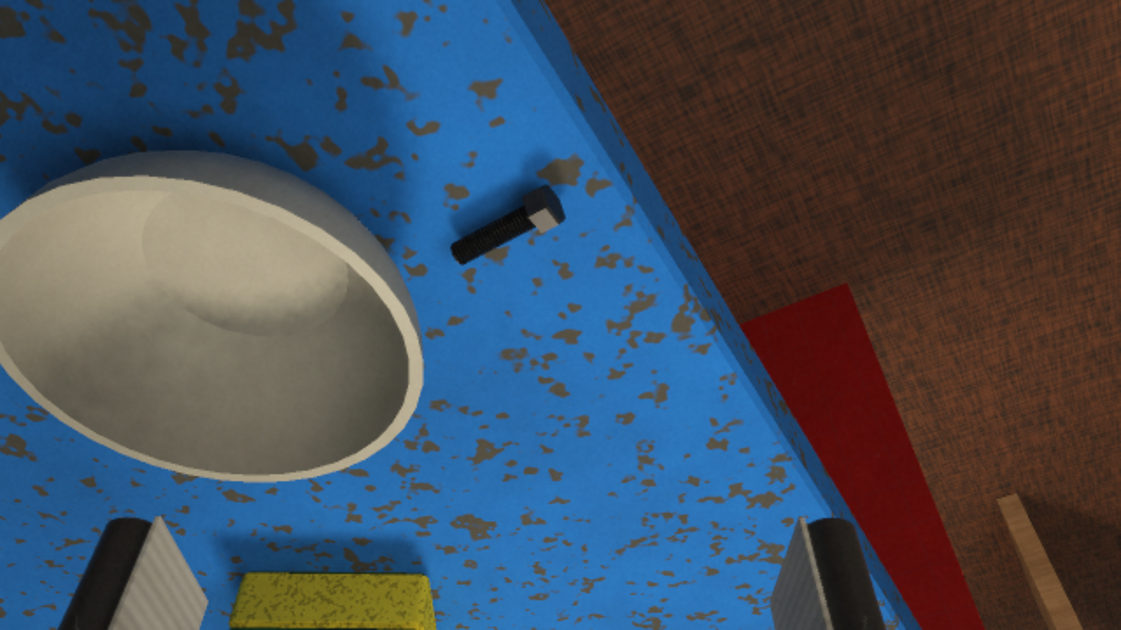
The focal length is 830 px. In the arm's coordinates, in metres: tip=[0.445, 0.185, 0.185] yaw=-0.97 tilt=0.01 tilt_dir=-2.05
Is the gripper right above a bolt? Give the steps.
Bolt: pixel (514, 223)
Going straight down, the gripper lands at: (511, 175)
Offset right in the picture ≈ 0.001 m
Offset up in the picture ≈ -0.008 m
Picture right, in the arm's axes = (cos(yaw), sin(yaw)) = (cos(-0.97), sin(-0.97)) = (0.565, -0.825)
Picture up, in the arm's axes = (-sin(yaw), cos(yaw)) = (0.825, 0.565)
Move = offset right * picture right + offset up * picture up = 0.001 * (0.565, -0.825) + (-0.008) * (0.825, 0.565) = (-0.006, -0.005) m
New position = tip + move = (0.445, 0.185) + (-0.006, -0.005) = (0.439, 0.180) m
Distance to move = sqrt((-0.006)^2 + (-0.005)^2) = 0.008 m
Lined up (within 0.02 m)? 0.008 < 0.02, so yes
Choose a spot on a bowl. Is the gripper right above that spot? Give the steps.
Bowl: pixel (207, 317)
Going straight down, the gripper lands at: (511, 175)
Offset right in the picture ≈ -0.078 m
Offset up in the picture ≈ -0.040 m
Picture right, in the arm's axes = (cos(yaw), sin(yaw)) = (cos(-0.97), sin(-0.97)) = (0.565, -0.825)
Picture up, in the arm's axes = (-sin(yaw), cos(yaw)) = (0.825, 0.565)
Move = offset right * picture right + offset up * picture up = -0.078 * (0.565, -0.825) + (-0.040) * (0.825, 0.565) = (-0.077, 0.042) m
New position = tip + move = (0.445, 0.185) + (-0.077, 0.042) = (0.368, 0.227) m
Distance to move = sqrt((-0.077)^2 + 0.042^2) = 0.088 m
Lined up (within 0.02 m)? 0.088 >= 0.02, so no
